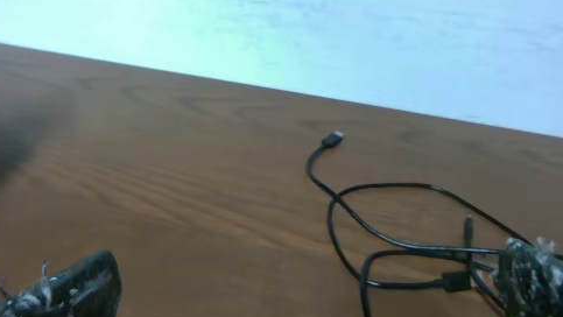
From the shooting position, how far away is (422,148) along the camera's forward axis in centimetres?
48.8

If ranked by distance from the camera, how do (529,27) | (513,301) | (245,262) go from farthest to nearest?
(529,27) > (245,262) > (513,301)

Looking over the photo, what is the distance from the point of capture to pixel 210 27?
24.46 inches

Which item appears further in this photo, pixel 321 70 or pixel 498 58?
pixel 321 70

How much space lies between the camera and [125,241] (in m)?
0.336

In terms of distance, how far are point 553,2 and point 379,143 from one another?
11.17 inches

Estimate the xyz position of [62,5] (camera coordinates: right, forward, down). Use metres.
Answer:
(-0.398, 0.696, -0.280)

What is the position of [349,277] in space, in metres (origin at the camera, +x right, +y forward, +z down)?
(0.056, 0.309, 0.097)

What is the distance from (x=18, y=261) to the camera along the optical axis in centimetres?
31.5

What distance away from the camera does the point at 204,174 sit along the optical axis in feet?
1.396

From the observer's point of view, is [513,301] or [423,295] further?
[423,295]

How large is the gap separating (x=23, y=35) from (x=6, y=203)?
0.540 m

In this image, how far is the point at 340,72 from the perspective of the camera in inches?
23.13

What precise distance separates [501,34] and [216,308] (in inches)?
19.31

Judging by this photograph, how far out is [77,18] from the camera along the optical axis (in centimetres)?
69.8

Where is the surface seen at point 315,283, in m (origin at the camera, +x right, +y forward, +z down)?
(0.027, 0.303, 0.100)

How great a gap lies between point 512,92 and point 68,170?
58.1cm

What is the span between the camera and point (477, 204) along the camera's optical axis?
39.5cm

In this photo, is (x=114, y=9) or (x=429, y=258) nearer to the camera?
(x=429, y=258)

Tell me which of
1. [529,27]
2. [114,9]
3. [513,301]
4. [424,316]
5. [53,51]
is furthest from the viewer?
[53,51]

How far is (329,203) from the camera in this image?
38.8cm

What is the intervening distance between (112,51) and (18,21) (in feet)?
0.711

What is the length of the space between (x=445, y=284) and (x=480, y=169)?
0.208m
